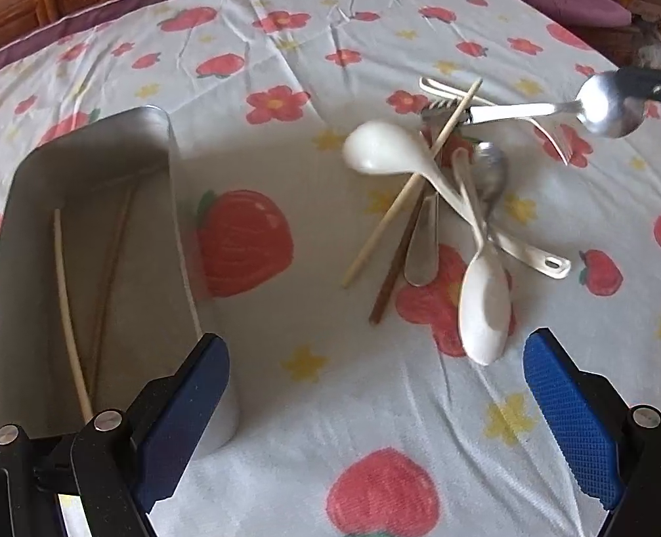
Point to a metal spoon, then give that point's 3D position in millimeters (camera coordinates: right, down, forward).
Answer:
[608, 106], at (158, -90, 176)

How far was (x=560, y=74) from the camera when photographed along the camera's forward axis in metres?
0.34

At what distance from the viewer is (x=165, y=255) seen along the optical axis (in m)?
0.23

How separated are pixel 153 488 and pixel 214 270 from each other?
166mm

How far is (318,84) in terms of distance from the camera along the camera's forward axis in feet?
1.07

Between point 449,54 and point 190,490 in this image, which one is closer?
point 190,490

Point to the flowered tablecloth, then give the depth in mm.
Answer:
(379, 436), 177 mm

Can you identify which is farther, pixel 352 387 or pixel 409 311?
pixel 409 311

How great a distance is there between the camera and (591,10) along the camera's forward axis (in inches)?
28.15

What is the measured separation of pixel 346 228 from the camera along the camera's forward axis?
24.1 cm

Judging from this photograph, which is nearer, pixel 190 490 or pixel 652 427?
pixel 652 427

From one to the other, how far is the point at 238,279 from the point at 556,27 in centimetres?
52.8

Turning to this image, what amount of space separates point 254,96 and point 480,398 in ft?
0.95

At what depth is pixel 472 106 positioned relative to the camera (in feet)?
0.99

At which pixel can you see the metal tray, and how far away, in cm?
[44,174], 22.9 cm

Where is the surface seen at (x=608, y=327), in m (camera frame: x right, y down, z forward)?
(0.162, 0.040, 0.196)

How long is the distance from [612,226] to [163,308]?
29.9cm

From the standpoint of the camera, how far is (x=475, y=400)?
7.18 inches

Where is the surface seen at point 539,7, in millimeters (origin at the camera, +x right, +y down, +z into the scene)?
(472, -597, 693)

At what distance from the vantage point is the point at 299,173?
0.27 meters
